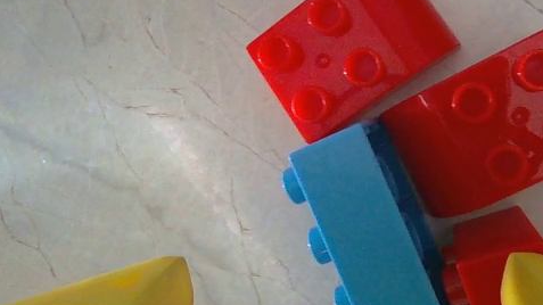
How far must you still advance to be level with the blue brick (cm)? Roughly is fine.

1cm

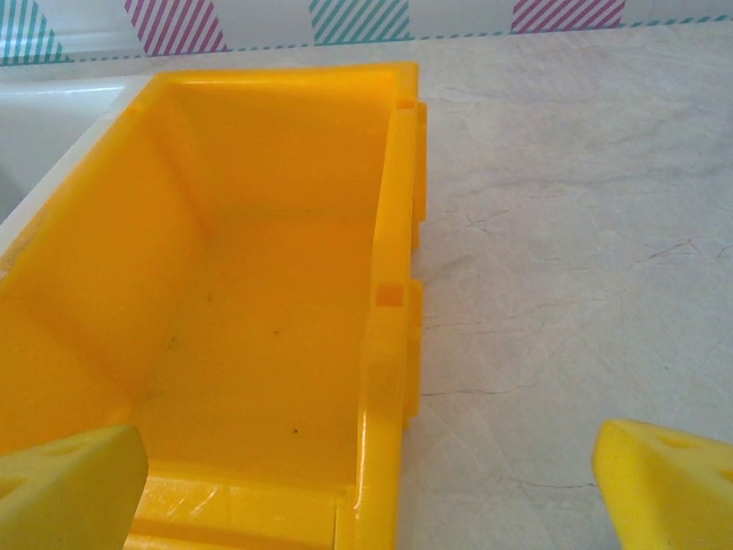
How far must you still advance to be level with the yellow-orange bin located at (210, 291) (cm)? Roughly is fine.

12cm

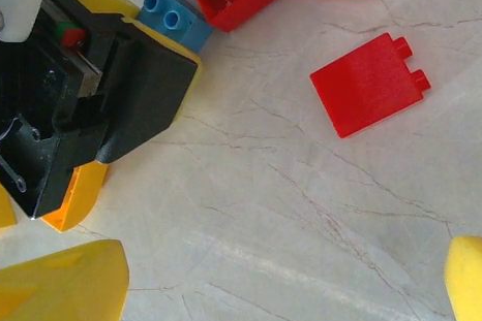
How far must you still advance to be level with the red two-stud brick located at (364, 87) (cm)? Roughly is fine.

9cm

